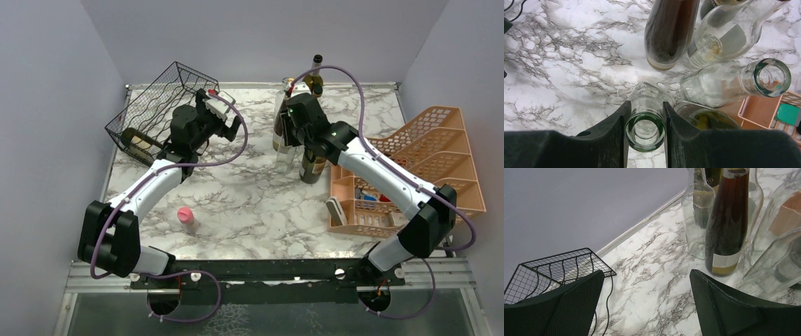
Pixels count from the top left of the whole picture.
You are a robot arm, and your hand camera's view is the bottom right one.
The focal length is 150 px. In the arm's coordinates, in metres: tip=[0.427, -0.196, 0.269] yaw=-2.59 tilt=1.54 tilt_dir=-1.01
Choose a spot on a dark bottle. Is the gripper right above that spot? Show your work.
Dark bottle: at (728, 227)
Where the gripper would land: (679, 329)
Gap right in the image ≈ 0.118 m
Gap up in the image ≈ 0.109 m
Image right, in the arm's axes = (cos(yaw), sin(yaw)) = (cos(-2.59), sin(-2.59)) = (-0.852, -0.524)
Image up, in the arm's axes = (-sin(yaw), cos(yaw)) = (0.524, -0.852)
Move = gap right · image right + gap up · image up = 0.118 · (-0.852, -0.524) + 0.109 · (0.524, -0.852) = (-0.043, -0.155) m
Target = tip + move = (0.427, -0.196) + (-0.043, -0.155) = (0.384, -0.351) m
Distance to move = √((-0.043)² + (-0.155)²) = 0.161 m
Lined up (within 0.02 m)? 0.161 ≥ 0.02, so no
